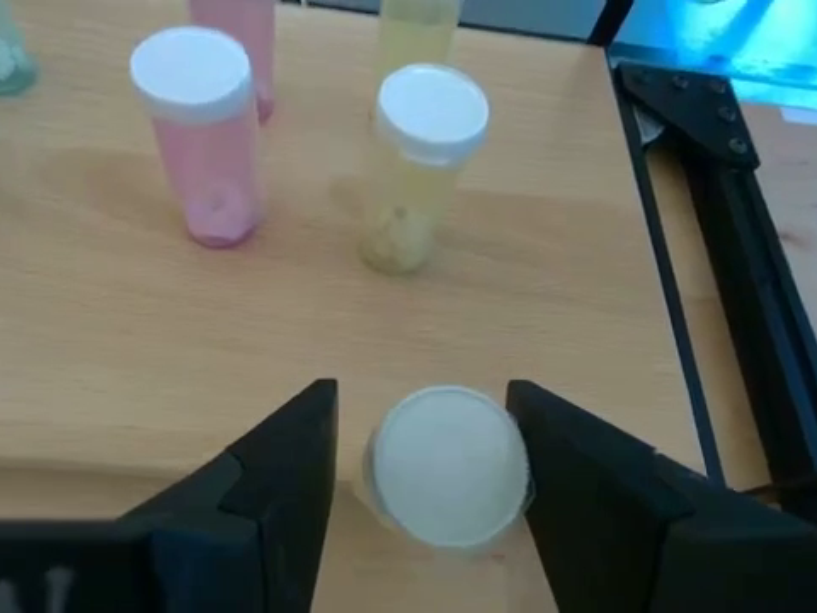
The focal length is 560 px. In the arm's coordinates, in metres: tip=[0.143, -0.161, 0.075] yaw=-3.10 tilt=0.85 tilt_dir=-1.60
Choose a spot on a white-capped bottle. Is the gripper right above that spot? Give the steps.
White-capped bottle: at (448, 464)
Spot straight below the gripper: (432, 396)
Offset right in the image ≈ 0.000 m
Offset up in the image ≈ -0.016 m
Image right, in the arm's axes = (cos(yaw), sin(yaw)) = (cos(-3.10), sin(-3.10)) = (-0.999, -0.042)
Image up, in the arm's axes = (-sin(yaw), cos(yaw)) = (0.042, -0.999)
Move = offset right · image right + offset up · image up = 0.000 · (-0.999, -0.042) + (-0.016) · (0.042, -0.999) = (-0.001, 0.016) m
New position = tip + move = (0.143, -0.161) + (-0.001, 0.016) = (0.142, -0.145) m
Length of the move = √((-0.001)² + 0.016²) = 0.016 m
Lined up (within 0.02 m)? 0.016 < 0.02, so yes
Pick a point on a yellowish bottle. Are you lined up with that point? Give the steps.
Yellowish bottle: at (417, 169)
Spot straight below the gripper: (432, 396)
Offset right in the image ≈ -0.002 m
Offset up in the image ≈ 0.054 m
Image right, in the arm's axes = (cos(yaw), sin(yaw)) = (cos(-3.10), sin(-3.10)) = (-0.999, -0.042)
Image up, in the arm's axes = (-sin(yaw), cos(yaw)) = (0.042, -0.999)
Move = offset right · image right + offset up · image up = -0.002 · (-0.999, -0.042) + 0.054 · (0.042, -0.999) = (0.004, -0.054) m
New position = tip + move = (0.143, -0.161) + (0.004, -0.054) = (0.147, -0.215) m
Length of the move = √(0.004² + (-0.054)²) = 0.054 m
Lined up (within 0.02 m)? 0.054 ≥ 0.02, so no
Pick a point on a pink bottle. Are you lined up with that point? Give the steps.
Pink bottle: at (201, 133)
Spot straight below the gripper: (432, 396)
Offset right in the image ≈ -0.053 m
Offset up in the image ≈ 0.060 m
Image right, in the arm's axes = (cos(yaw), sin(yaw)) = (cos(-3.10), sin(-3.10)) = (-0.999, -0.042)
Image up, in the arm's axes = (-sin(yaw), cos(yaw)) = (0.042, -0.999)
Move = offset right · image right + offset up · image up = -0.053 · (-0.999, -0.042) + 0.060 · (0.042, -0.999) = (0.055, -0.058) m
New position = tip + move = (0.143, -0.161) + (0.055, -0.058) = (0.198, -0.219) m
Length of the move = √(0.055² + (-0.058)²) = 0.080 m
Lined up (within 0.02 m)? 0.080 ≥ 0.02, so no
